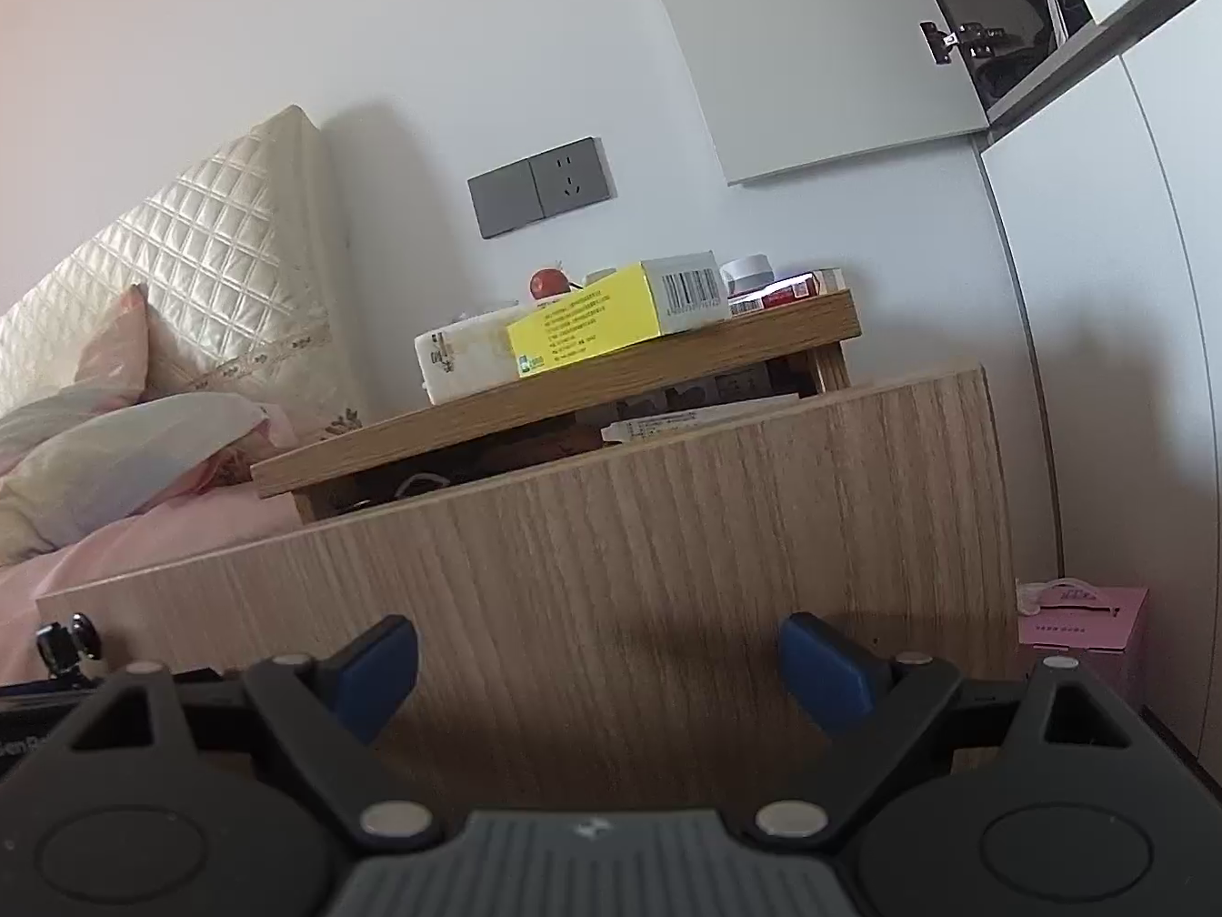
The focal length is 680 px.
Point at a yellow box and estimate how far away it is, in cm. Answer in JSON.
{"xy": [667, 296], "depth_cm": 33.2}
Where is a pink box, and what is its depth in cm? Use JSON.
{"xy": [1096, 624], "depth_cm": 48.7}
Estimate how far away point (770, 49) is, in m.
0.689
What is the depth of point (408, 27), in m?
0.786
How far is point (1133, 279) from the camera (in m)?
0.437
